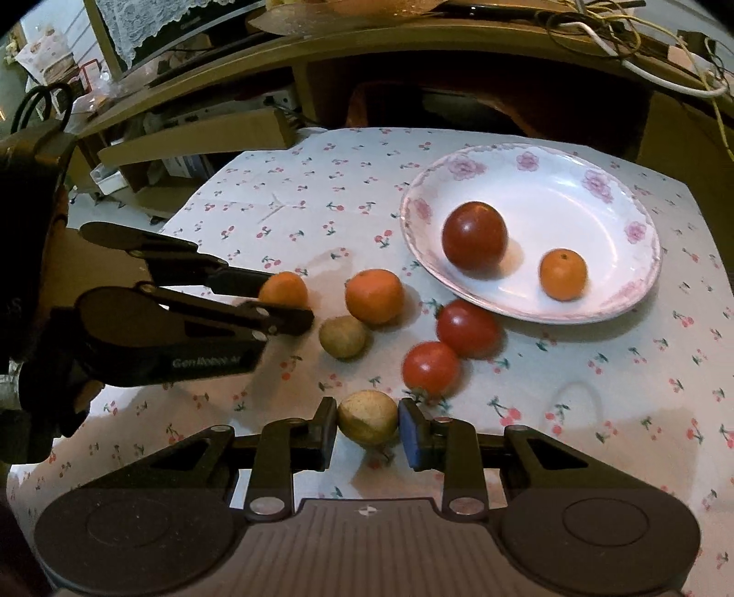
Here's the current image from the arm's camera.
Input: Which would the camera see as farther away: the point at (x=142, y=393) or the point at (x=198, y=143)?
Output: The point at (x=198, y=143).
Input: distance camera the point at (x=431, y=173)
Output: About 23.9 cm.
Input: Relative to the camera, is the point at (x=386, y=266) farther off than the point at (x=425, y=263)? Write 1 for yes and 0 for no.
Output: 1
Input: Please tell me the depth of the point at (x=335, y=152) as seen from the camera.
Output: I'd say 34.7 cm.
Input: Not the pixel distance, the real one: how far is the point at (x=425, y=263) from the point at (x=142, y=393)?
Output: I get 22.0 cm.
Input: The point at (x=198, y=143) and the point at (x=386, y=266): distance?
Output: About 43.0 cm apart.
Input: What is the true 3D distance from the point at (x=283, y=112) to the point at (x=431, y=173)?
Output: roughly 23.8 cm
